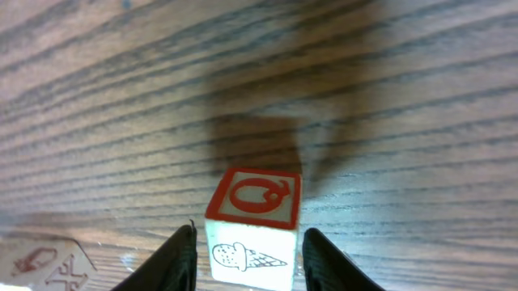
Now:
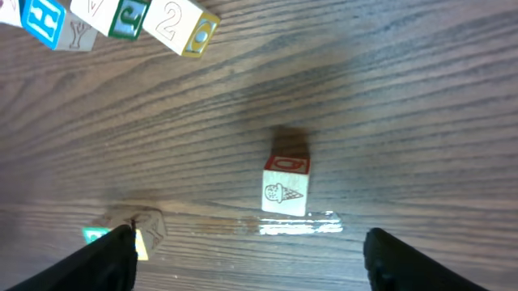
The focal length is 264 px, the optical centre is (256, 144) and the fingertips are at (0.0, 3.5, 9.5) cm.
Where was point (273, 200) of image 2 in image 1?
[231, 267]
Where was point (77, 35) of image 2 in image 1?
out of view
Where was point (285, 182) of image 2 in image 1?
[251, 241]
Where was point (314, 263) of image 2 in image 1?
out of view
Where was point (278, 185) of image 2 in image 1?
[237, 245]
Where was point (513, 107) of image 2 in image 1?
out of view
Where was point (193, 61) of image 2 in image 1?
out of view
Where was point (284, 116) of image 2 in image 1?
[248, 96]
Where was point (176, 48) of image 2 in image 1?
out of view
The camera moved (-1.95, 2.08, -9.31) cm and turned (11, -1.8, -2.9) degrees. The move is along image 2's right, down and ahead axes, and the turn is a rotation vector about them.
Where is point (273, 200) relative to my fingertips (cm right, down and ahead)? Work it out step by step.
Same point in image 1: (231, 267)
Lens distortion: small
With the camera's turn undone = (231, 267) rotated by (-11, 1.8, 2.9) degrees = (229, 334)
Disparity in y = 334 - 200 = 134 px
Pixels from centre = 334 - 144 = 190 px
Depth = (focal length * move down - pixels from centre * move ahead) / disparity = (264 * 2.08 - 190 * (-9.31)) / 134 = (549.12 - (-1768.9)) / 134 = 2318.02 / 134 = 17.3 cm
Right of the camera = (x - centre x) * depth / focal length = (273 - 256) * 17.3 / 264 = 1.1 cm
Down from the camera = (y - centre y) * depth / focal length = (200 - 144) * 17.3 / 264 = 3.7 cm
Offset = (right, down, depth) - fingertips = (1.1, 3.7, 17.3) - (0.0, 3.5, 9.5) = (1.1, 0.2, 7.8) cm
Between the fingers? no
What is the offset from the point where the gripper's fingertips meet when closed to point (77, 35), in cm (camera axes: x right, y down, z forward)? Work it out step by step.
Same point in image 1: out of view, so can't triangulate
Estimated depth ~ 18.8 cm
Right of the camera ~ -13.0 cm
Down from the camera ~ -7.9 cm
Offset = (right, down, depth) - fingertips = (-13.0, -7.9, 18.8) - (0.0, 3.5, 9.5) = (-13.0, -11.4, 9.3) cm
Between the fingers? no
